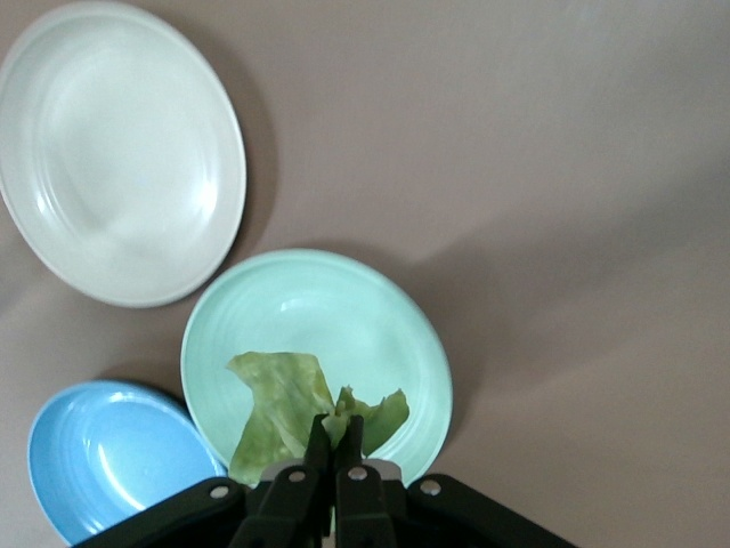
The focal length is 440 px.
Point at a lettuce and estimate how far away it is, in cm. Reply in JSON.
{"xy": [285, 411], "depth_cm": 16.5}
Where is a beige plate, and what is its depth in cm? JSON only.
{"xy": [114, 148], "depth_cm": 31.1}
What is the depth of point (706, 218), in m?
0.250
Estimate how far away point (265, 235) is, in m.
0.309
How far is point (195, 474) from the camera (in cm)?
37.6
